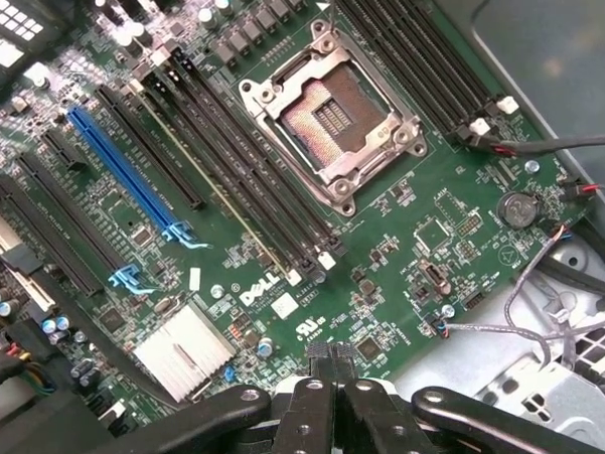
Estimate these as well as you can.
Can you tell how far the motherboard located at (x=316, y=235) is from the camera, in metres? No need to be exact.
roughly 0.24 metres
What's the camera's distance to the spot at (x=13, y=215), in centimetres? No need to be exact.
roughly 24 centimetres
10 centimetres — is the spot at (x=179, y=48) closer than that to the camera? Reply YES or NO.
NO
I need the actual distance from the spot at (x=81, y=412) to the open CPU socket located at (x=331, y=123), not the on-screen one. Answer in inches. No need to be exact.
roughly 8 inches
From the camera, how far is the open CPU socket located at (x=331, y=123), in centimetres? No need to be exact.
roughly 24 centimetres
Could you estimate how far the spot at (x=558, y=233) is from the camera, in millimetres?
roughly 226 millimetres
